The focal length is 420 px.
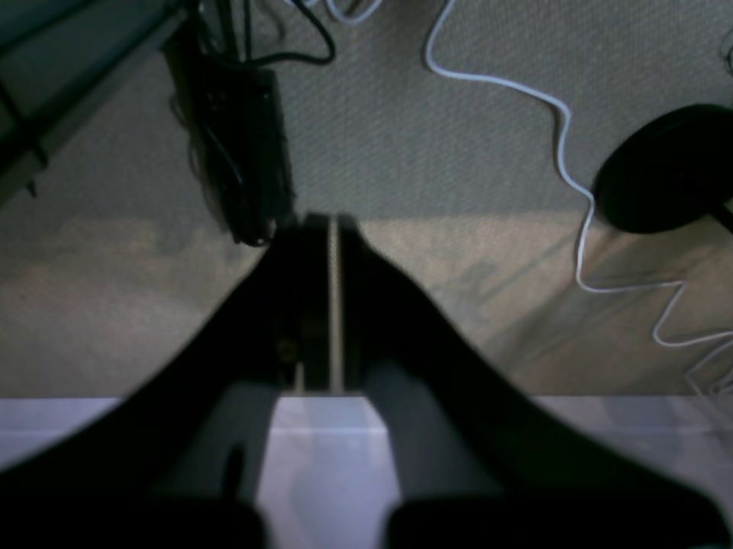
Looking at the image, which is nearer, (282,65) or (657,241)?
(282,65)

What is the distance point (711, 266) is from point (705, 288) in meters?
0.03

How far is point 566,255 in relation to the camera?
40.5 cm

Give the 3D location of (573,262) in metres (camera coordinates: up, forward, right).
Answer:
(0.011, 0.411, 0.193)

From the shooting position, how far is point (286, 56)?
0.27 metres

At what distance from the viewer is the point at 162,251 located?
14.02 inches

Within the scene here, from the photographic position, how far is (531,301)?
0.44 m

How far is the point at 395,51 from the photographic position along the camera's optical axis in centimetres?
27.6

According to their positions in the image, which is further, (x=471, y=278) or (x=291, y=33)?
(x=471, y=278)

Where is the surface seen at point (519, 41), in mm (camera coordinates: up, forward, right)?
(151, 279, 98)

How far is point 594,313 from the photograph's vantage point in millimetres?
460

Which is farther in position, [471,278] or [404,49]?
[471,278]

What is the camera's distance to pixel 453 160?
0.33 m

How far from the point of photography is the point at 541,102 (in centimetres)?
30.7

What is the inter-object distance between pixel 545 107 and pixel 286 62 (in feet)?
0.60

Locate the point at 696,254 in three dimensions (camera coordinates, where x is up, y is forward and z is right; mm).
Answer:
(19, 416, 307)

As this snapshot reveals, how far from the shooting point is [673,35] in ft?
0.94

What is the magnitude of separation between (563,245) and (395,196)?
0.547 feet

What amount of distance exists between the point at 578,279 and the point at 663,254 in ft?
0.25

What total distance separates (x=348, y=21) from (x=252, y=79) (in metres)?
0.07

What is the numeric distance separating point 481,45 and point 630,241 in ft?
0.78
